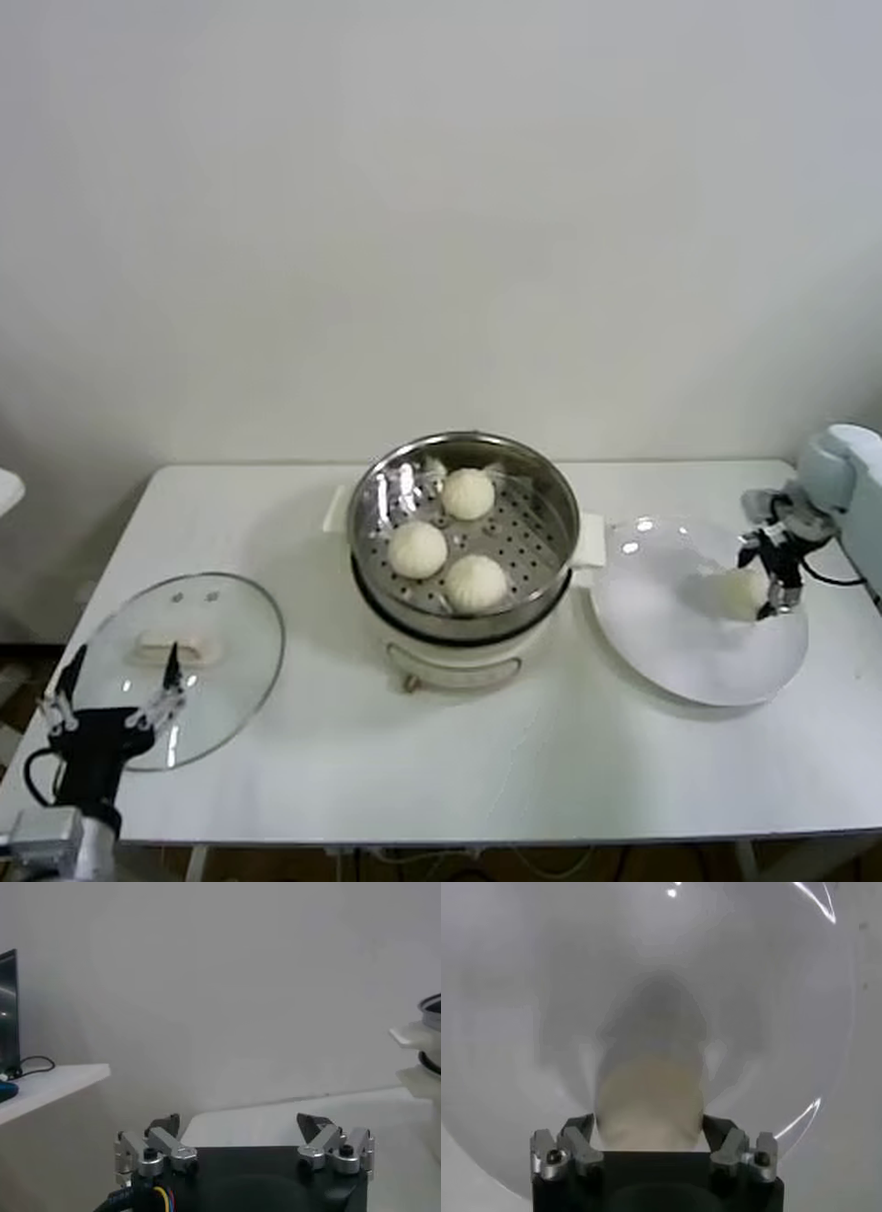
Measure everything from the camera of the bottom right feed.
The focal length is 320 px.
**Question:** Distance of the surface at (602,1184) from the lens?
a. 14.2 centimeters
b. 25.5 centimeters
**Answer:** a

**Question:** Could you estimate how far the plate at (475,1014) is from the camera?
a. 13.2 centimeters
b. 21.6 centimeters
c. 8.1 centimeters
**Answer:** b

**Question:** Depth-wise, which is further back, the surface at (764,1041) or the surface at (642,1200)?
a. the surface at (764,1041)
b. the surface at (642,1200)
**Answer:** a

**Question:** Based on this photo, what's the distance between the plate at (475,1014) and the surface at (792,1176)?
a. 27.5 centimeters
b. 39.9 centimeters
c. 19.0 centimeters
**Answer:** a

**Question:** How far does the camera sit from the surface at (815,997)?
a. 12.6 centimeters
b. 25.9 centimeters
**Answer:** b

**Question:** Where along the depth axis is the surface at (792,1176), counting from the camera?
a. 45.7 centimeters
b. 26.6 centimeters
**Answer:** b

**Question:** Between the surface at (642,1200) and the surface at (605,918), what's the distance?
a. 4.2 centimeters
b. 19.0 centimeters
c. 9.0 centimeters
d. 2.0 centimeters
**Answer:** b

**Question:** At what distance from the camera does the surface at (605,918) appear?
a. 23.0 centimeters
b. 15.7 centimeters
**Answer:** a

